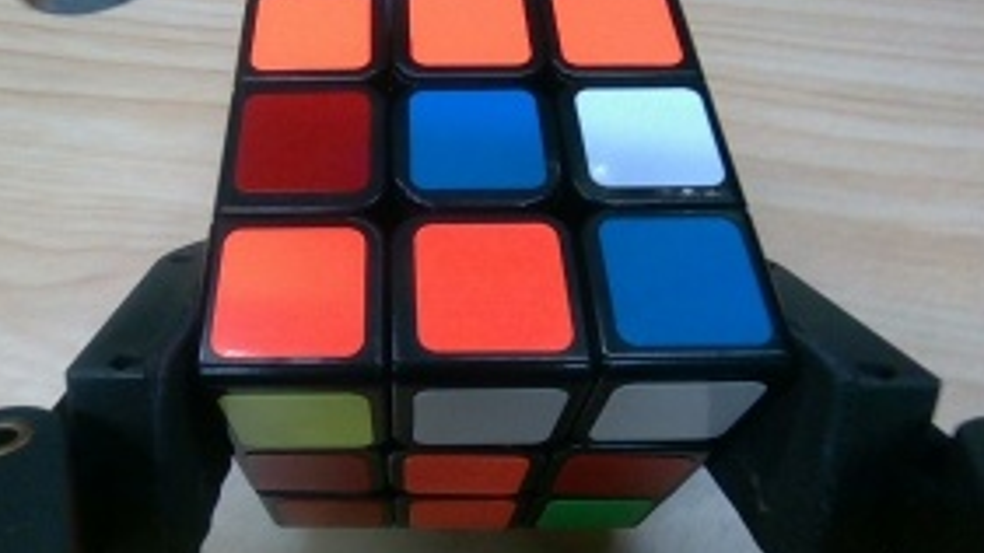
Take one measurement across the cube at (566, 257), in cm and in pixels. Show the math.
True span ≈ 5.2 cm
Endpoints: (211, 257), (761, 257)
Span in pixels = 761 - 211 = 550 px
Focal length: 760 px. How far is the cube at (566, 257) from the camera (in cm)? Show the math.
Distance from the camera = focal length * true span / span in pixels = 760 * 5.2 / 550 = 7.2 cm
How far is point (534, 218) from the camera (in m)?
0.074
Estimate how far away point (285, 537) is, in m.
0.124
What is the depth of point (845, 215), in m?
0.149
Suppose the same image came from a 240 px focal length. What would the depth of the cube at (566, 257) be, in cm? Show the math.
Distance from the camera = focal length * true span / span in pixels = 240 * 5.2 / 550 = 2.3 cm
